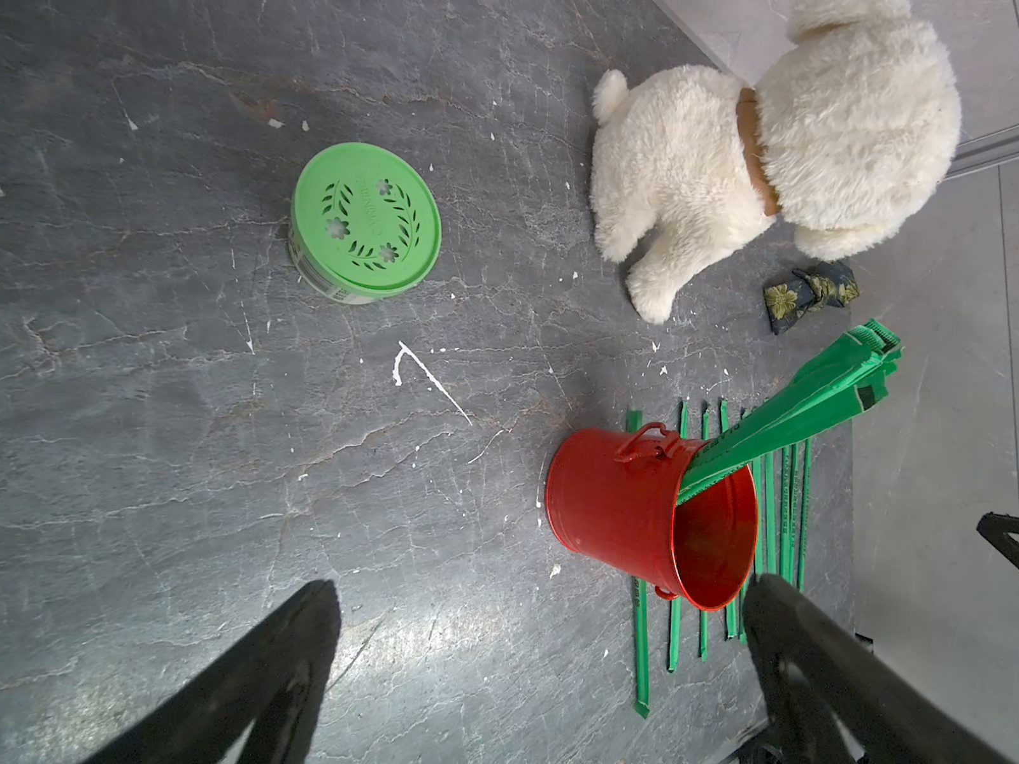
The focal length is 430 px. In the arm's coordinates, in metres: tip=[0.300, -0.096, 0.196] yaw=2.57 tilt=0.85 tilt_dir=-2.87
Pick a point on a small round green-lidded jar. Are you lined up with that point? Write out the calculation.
Small round green-lidded jar: at (363, 211)
Spot straight below the gripper: (348, 498)
Offset right in the picture ≈ -0.012 m (measured parallel to the ground, though from here the point appears right of the landing spot)
Offset up in the picture ≈ 0.131 m
Picture right, in the arm's axes = (cos(yaw), sin(yaw)) = (cos(2.57), sin(2.57)) = (-0.841, 0.541)
Picture up, in the arm's axes = (-sin(yaw), cos(yaw)) = (-0.541, -0.841)
Move = offset right × picture right + offset up × picture up = -0.012 × (-0.841, 0.541) + 0.131 × (-0.541, -0.841) = (-0.061, -0.117) m
New position = tip + move = (0.300, -0.096) + (-0.061, -0.117) = (0.239, -0.213) m
Distance to move = √((-0.061)² + (-0.117)²) = 0.132 m
Lined up (within 0.02 m)? 0.132 ≥ 0.02, so no
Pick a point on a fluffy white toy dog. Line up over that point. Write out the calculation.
Fluffy white toy dog: at (835, 147)
Spot straight below the gripper: (348, 498)
Offset right in the picture ≈ 0.223 m
Offset up in the picture ≈ 0.190 m
Picture right, in the arm's axes = (cos(yaw), sin(yaw)) = (cos(2.57), sin(2.57)) = (-0.841, 0.541)
Picture up, in the arm's axes = (-sin(yaw), cos(yaw)) = (-0.541, -0.841)
Move = offset right × picture right + offset up × picture up = 0.223 × (-0.841, 0.541) + 0.190 × (-0.541, -0.841) = (-0.290, -0.039) m
New position = tip + move = (0.300, -0.096) + (-0.290, -0.039) = (0.010, -0.135) m
Distance to move = √((-0.290)² + (-0.039)²) = 0.293 m
Lined up to begin with (within 0.02 m)? 0.293 ≥ 0.02, so no
